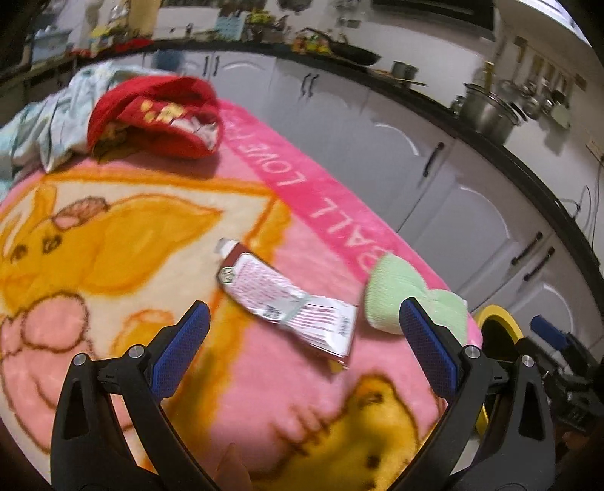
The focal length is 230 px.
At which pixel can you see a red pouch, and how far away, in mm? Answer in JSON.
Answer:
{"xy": [151, 117], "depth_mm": 208}

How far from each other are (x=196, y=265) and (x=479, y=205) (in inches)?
27.15

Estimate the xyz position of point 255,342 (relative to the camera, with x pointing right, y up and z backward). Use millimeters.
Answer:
(-34, -74, -156)

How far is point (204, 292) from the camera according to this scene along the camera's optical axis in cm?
17.1

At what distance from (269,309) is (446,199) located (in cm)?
66.4

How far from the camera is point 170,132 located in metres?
0.225

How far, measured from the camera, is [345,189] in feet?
1.146

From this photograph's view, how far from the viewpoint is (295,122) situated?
1173 millimetres

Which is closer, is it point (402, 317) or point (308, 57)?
point (402, 317)

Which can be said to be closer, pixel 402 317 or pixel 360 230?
pixel 402 317

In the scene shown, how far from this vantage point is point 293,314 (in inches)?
6.18

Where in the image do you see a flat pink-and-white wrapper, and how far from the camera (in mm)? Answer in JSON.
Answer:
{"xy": [287, 302], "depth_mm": 162}

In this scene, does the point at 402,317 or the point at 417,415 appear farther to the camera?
the point at 417,415

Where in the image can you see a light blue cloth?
[49,125]

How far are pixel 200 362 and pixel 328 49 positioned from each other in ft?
5.053

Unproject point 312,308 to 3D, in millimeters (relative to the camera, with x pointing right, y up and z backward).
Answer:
(8, -47, -158)

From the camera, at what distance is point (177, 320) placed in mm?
147

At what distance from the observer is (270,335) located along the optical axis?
163 millimetres

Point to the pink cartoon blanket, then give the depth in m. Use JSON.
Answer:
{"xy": [113, 234], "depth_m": 0.172}

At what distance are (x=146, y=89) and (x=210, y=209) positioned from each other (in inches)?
7.91

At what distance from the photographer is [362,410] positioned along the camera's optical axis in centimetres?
13.6
